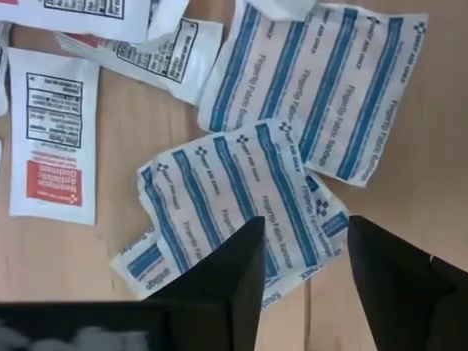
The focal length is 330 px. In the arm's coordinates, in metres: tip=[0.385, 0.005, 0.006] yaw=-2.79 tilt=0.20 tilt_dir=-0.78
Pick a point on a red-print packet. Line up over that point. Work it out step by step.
Red-print packet: at (53, 141)
Spot straight below the gripper: (314, 224)
Offset right in the image ≈ -0.096 m
Offset up in the image ≈ 0.030 m
Image right, in the arm's axes = (cos(yaw), sin(yaw)) = (cos(-2.79), sin(-2.79)) = (-0.939, -0.344)
Image up, in the arm's axes = (-sin(yaw), cos(yaw)) = (0.344, -0.939)
Move = offset right × image right + offset up × image up = -0.096 × (-0.939, -0.344) + 0.030 × (0.344, -0.939) = (0.100, 0.005) m
Target = tip + move = (0.385, 0.005) + (0.100, 0.005) = (0.485, 0.010) m
Length of the move = √(0.100² + 0.005²) = 0.100 m
Lined up already (within 0.02 m)? 0.100 ≥ 0.02, so no
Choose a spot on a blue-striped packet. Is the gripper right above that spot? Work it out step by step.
Blue-striped packet: at (246, 201)
Spot straight below the gripper: (314, 224)
Offset right in the image ≈ -0.025 m
Offset up in the image ≈ 0.008 m
Image right, in the arm's axes = (cos(yaw), sin(yaw)) = (cos(-2.79), sin(-2.79)) = (-0.939, -0.344)
Image up, in the arm's axes = (-sin(yaw), cos(yaw)) = (0.344, -0.939)
Move = offset right × image right + offset up × image up = -0.025 × (-0.939, -0.344) + 0.008 × (0.344, -0.939) = (0.026, 0.001) m
Target = tip + move = (0.385, 0.005) + (0.026, 0.001) = (0.411, 0.006) m
Length of the move = √(0.026² + 0.001²) = 0.026 m
Lined up (within 0.02 m)? 0.026 ≥ 0.02, so no
